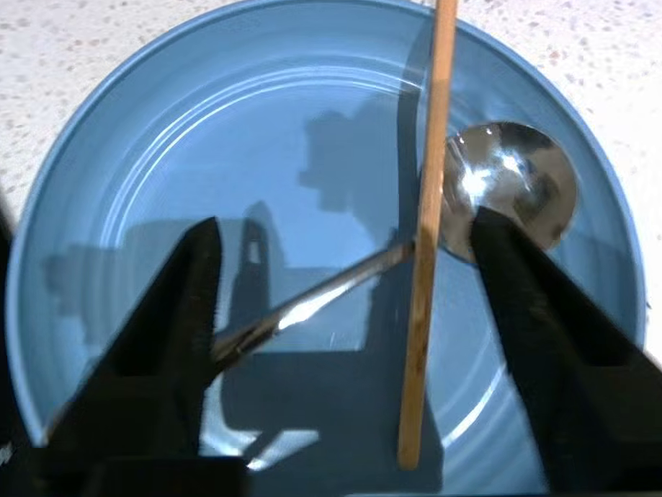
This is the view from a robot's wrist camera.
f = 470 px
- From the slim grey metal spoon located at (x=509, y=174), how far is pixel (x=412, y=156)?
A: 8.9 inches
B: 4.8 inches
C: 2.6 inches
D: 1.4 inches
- D: 1.4 inches
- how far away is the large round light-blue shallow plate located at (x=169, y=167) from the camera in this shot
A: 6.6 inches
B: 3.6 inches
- A: 6.6 inches
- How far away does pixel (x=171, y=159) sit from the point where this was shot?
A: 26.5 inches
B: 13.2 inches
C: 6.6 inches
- C: 6.6 inches
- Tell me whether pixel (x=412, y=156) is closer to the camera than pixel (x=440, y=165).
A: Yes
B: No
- B: No
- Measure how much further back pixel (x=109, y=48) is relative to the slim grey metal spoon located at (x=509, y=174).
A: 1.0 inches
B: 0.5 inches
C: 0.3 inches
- A: 1.0 inches
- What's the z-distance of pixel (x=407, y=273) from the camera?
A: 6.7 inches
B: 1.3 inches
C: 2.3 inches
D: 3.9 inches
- A: 6.7 inches
